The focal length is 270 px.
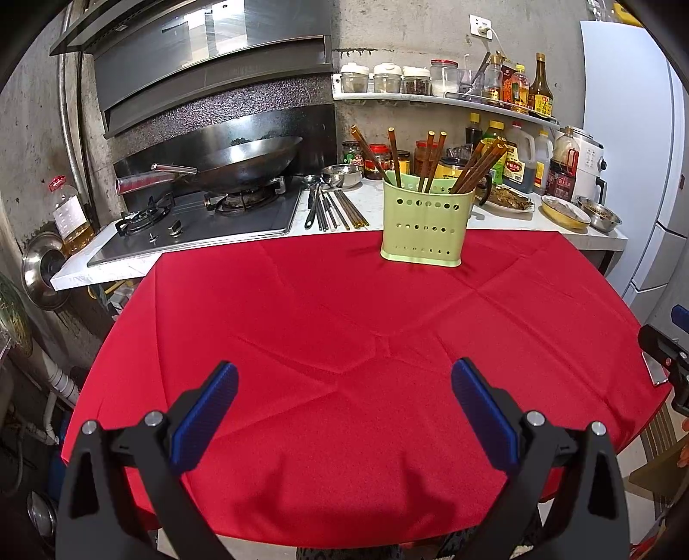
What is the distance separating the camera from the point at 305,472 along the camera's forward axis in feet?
0.654

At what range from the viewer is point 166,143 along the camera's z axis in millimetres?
706

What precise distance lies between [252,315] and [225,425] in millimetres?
164

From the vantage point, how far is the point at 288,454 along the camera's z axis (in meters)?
0.213

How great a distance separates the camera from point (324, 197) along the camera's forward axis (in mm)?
691

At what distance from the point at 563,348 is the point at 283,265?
18.26 inches

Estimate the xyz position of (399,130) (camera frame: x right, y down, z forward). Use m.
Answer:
(0.185, -0.535, 0.759)

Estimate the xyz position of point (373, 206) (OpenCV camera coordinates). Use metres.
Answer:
(0.074, -0.210, 0.638)

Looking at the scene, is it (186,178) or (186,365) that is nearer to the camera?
(186,365)

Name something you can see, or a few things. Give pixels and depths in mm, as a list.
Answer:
- pale green perforated utensil holder (422, 224): 389 mm
- wok (241, 161): 495 mm
- gas stove (202, 219): 629 mm
- red tablecloth (344, 336): 324 mm

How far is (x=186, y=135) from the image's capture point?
0.703 meters

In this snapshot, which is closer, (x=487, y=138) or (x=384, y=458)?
(x=384, y=458)

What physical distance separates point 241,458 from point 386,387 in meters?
0.168

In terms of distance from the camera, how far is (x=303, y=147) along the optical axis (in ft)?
2.583

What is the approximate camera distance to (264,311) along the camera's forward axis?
36.4 cm

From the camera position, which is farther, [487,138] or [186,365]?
[487,138]

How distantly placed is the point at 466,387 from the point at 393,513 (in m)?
0.168

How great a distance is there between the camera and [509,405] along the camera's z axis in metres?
0.071
